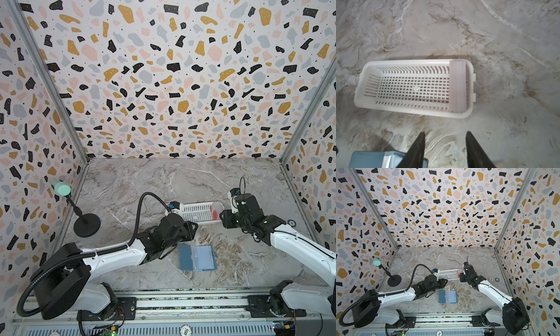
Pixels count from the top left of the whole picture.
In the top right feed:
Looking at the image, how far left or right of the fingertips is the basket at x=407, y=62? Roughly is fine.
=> left by 3in
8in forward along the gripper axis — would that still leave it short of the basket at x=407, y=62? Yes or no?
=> no
